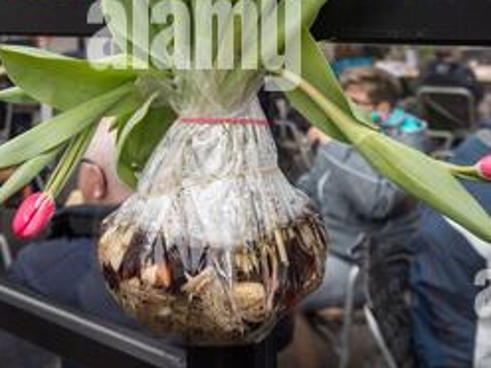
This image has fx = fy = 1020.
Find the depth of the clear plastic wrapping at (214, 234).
Approximately 115.4 cm.
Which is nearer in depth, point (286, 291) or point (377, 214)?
Pretty sure it's point (286, 291).
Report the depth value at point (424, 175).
108.5 cm or so.
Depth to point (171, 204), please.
The depth is 117.7 cm.
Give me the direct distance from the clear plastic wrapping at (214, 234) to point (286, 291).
Best guess: 11.0 cm.
